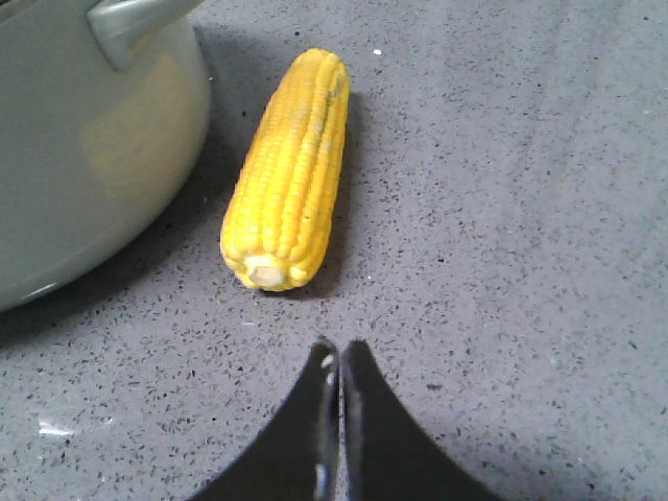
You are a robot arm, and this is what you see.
> Guess how far the spot at (373, 38) is from the lens.
37.8 centimetres
> What distance is there between the spot at (132, 41) and the spot at (582, 29)?
31.2 centimetres
> Estimate the camera's range to the spot at (265, 70).
36.3 centimetres
> The spot at (101, 313) is how far from the camera?
25.1 centimetres
> Taking depth into account, what's the distance between the spot at (432, 152) and the spot at (31, 243)?
20.9 centimetres
> Checking: how far is the spot at (132, 41) from my camera right now?
19.6 centimetres
